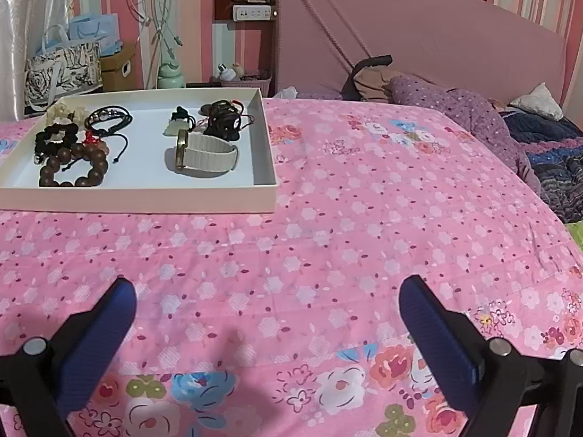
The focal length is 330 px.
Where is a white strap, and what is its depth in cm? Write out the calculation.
Location: (206, 158)
Endpoints: (185, 149), (237, 158)
Apparent span = √((237 - 185)² + (158 - 149)²) = 53 px
Real span ≈ 5.6 cm
Depth = focal length × real span / apparent span = 330 × 5.6 / 53 = 34.9 cm
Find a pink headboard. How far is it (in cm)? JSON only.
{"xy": [414, 31], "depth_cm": 116.2}
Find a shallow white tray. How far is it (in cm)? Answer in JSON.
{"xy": [133, 201], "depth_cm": 29.0}
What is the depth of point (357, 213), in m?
0.313
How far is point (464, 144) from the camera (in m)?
0.449
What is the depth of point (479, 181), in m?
0.369
